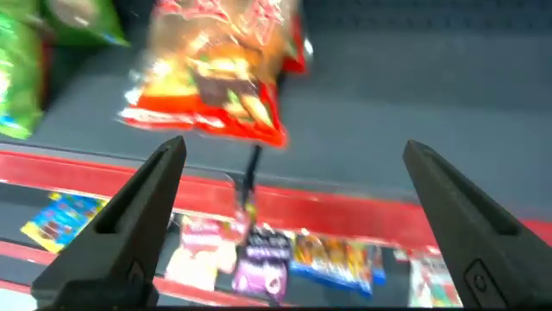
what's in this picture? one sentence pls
A two-jawed black gripper is pointed at dark shelves with red edges that hold colorful packaged goods.
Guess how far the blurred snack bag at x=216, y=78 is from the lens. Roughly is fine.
0.25 metres
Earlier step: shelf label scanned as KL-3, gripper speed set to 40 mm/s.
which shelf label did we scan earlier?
KL-3
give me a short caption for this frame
Gripper facing shelves of snack bags
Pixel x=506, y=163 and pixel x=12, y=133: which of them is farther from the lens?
pixel x=12, y=133
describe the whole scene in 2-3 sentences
Dark shelving with red front edges fills the view, with a red and orange bag and green packaging on the upper shelf. Smaller colorful packets sit lower down, and much of the right side of the upper shelf is empty. Two black gripper jaws come in from the bottom corners, and the image is fairly blurry.
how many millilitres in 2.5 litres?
2.5 litres is 2500 millilitres.
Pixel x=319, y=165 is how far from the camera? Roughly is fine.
0.24 metres
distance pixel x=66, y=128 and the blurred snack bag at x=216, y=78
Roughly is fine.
0.18 metres
